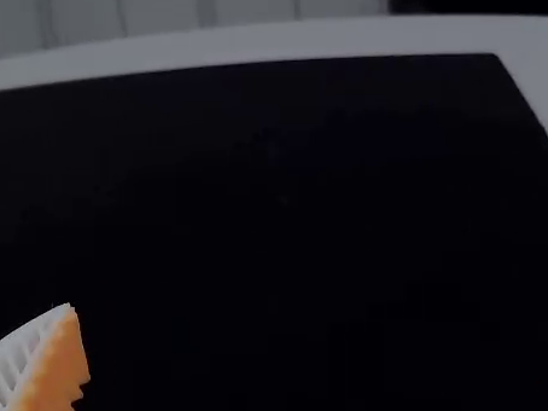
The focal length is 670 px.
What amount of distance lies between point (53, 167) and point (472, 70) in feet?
1.656

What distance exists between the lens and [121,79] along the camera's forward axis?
87.7 centimetres

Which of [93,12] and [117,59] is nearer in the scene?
[117,59]

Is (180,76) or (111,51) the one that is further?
(111,51)

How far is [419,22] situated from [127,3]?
2.976 meters

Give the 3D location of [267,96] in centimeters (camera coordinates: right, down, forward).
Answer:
(-0.8, -12.4, 75.5)

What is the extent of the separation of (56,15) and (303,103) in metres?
3.463

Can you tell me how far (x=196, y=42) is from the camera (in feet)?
3.370

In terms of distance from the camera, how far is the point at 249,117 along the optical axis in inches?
27.68

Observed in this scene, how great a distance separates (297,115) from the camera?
0.696 metres

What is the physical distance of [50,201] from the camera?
0.582 meters

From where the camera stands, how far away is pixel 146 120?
2.389 ft

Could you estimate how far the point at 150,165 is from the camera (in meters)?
0.624

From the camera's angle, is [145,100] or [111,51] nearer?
[145,100]

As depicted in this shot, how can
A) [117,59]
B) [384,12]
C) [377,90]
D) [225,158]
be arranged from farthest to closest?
[384,12], [117,59], [377,90], [225,158]

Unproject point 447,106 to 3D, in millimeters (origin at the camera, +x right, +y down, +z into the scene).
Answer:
(182, -105, 683)

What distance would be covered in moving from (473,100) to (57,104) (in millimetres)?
516

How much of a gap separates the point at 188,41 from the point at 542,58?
21.56 inches

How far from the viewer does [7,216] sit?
0.564 metres

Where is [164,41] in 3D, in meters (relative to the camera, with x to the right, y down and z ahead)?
(-0.183, -0.270, 1.061)

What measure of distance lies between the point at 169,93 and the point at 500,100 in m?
0.390

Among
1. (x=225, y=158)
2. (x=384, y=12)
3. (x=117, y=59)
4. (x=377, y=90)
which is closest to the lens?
(x=225, y=158)

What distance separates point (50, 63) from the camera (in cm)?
104.6
